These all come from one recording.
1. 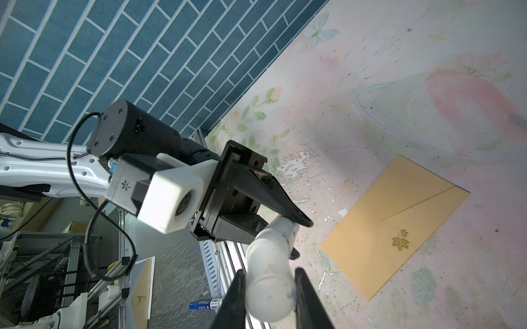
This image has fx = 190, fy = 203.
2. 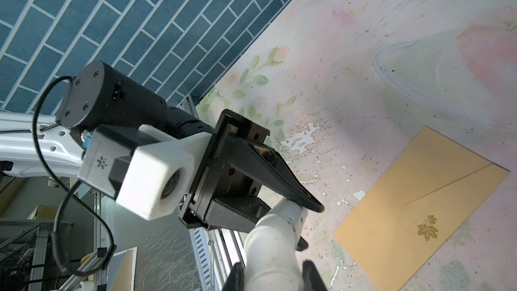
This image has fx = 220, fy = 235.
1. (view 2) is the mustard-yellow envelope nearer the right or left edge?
Right
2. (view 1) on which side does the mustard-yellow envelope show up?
Right
